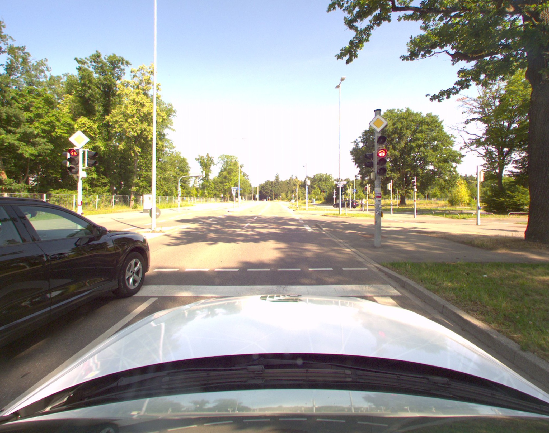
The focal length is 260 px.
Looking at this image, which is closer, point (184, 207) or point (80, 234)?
point (80, 234)

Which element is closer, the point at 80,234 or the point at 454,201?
the point at 80,234

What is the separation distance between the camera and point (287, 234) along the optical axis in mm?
11252

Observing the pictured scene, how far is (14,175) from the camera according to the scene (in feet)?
86.1

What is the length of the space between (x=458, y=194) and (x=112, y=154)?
53.6 m

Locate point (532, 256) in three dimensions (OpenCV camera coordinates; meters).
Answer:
(6.41, 0.97, 6.38)

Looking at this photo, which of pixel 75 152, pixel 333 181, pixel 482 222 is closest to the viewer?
pixel 482 222

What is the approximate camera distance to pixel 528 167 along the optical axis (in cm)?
749

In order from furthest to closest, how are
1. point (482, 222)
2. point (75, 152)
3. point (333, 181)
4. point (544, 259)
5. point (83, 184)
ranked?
point (83, 184) > point (75, 152) > point (333, 181) > point (482, 222) > point (544, 259)

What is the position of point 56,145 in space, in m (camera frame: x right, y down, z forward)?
(-23.28, -7.49, 27.16)

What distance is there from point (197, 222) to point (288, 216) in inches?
302

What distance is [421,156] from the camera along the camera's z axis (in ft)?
165

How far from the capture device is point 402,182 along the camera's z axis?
4723 centimetres

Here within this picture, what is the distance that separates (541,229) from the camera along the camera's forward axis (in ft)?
23.4

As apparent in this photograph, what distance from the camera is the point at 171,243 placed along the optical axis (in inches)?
363

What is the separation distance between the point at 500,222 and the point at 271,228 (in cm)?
1519

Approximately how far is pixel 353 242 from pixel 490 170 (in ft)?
78.1

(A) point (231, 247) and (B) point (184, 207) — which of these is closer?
(A) point (231, 247)

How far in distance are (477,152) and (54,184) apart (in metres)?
46.4

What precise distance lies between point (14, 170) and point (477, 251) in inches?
1420

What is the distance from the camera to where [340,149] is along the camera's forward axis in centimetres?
2309

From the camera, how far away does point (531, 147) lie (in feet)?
23.9

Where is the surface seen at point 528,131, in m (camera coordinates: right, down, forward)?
(7.45, -2.46, 7.27)
